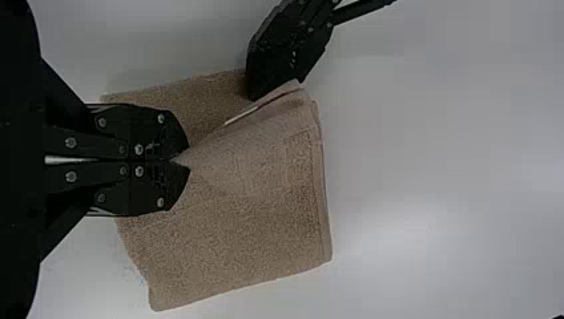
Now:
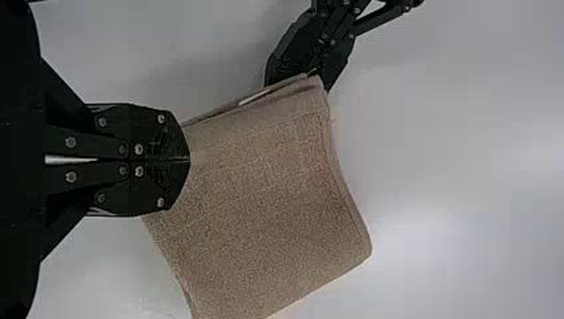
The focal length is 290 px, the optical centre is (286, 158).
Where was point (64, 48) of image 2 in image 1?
out of view
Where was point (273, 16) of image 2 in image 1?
out of view
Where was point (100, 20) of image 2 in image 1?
out of view
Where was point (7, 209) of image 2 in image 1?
on the gripper
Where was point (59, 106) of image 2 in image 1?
on the gripper
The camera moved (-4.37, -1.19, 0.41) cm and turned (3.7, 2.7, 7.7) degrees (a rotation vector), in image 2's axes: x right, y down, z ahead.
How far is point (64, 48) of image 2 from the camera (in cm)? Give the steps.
In image 1: out of view, so can't triangulate
Depth by eye ≈ 21.7 cm
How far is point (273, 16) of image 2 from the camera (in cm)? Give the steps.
In image 1: out of view, so can't triangulate
Depth by eye ≈ 26.4 cm
